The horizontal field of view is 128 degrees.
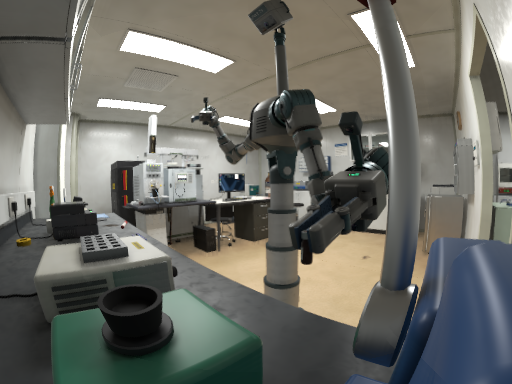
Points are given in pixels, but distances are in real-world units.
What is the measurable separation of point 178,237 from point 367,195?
13.160 feet

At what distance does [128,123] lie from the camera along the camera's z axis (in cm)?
428.2

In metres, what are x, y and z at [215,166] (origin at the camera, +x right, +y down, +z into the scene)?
(-1.071, -0.674, 5.984)

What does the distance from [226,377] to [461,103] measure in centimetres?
366.1

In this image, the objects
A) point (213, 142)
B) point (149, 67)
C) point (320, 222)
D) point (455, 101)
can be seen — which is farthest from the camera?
point (213, 142)

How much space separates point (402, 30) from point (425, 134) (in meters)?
3.222

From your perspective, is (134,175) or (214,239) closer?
(134,175)

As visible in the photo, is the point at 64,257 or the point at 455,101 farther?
the point at 455,101

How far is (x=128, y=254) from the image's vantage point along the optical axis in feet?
1.108

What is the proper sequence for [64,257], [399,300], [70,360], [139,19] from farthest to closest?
[139,19], [64,257], [70,360], [399,300]

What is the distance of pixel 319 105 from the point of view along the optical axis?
376.8 cm

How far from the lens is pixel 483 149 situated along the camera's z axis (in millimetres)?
1280

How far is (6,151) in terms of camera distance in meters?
0.588

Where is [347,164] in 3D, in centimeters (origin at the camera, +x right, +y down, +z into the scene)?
(216.1, -64.9, 510.7)

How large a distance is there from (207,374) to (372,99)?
4075 mm

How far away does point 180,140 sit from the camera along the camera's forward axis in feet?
17.161

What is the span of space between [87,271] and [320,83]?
3260mm

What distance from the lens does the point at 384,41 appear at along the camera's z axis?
0.222 ft

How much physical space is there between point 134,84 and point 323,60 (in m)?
2.389

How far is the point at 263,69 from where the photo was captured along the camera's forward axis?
248.7 centimetres

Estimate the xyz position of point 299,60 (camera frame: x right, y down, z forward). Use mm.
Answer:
(485, -1465, 2240)

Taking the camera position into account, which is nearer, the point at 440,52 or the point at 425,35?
the point at 425,35

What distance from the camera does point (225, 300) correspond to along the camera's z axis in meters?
0.379
